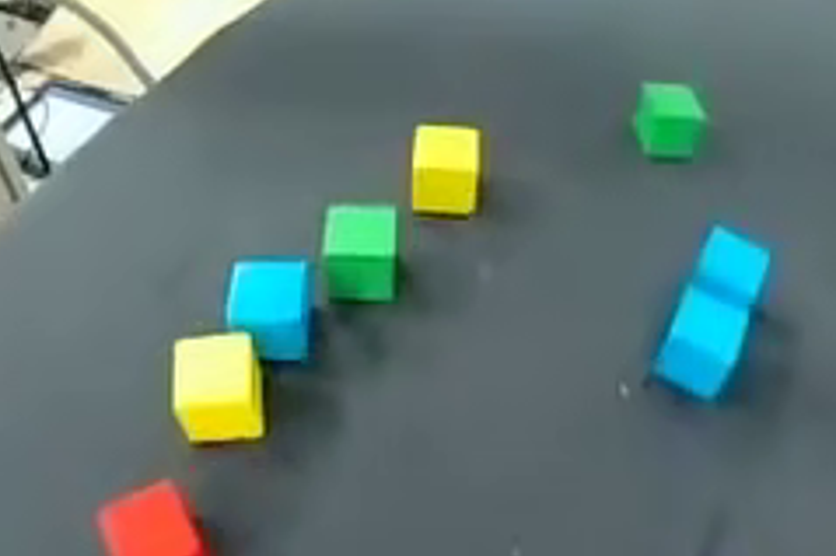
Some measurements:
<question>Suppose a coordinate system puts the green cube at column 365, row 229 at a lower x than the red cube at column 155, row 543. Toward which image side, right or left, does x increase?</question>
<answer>left</answer>
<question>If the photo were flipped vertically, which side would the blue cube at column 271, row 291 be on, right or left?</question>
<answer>left</answer>
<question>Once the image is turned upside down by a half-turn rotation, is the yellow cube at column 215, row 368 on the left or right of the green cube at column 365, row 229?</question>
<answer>right</answer>
